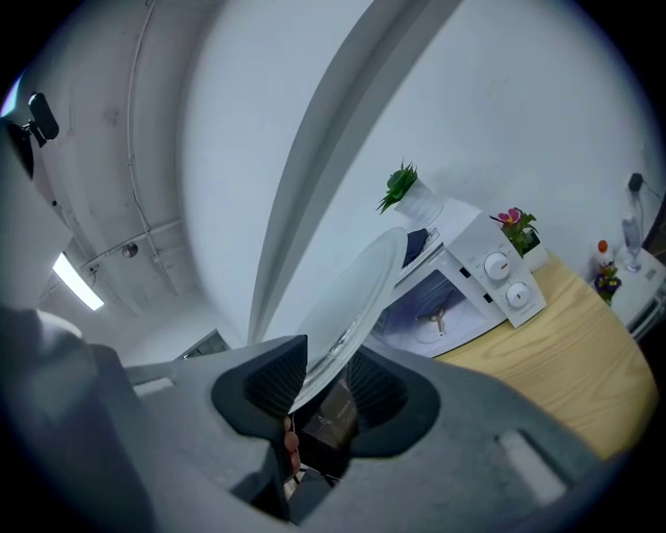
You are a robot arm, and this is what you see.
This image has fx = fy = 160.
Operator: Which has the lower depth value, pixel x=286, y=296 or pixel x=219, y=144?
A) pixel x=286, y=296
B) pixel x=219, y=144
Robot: B)
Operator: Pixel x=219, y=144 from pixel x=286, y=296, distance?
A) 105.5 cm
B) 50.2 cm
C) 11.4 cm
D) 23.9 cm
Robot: A)
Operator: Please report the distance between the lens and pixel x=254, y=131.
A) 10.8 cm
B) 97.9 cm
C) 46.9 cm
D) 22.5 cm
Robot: C)
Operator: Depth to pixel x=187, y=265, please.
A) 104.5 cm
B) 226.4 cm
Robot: B)
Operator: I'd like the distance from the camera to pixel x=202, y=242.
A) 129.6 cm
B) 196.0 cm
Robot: A)
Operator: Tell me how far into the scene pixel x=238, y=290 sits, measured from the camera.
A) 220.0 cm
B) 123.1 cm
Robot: B)
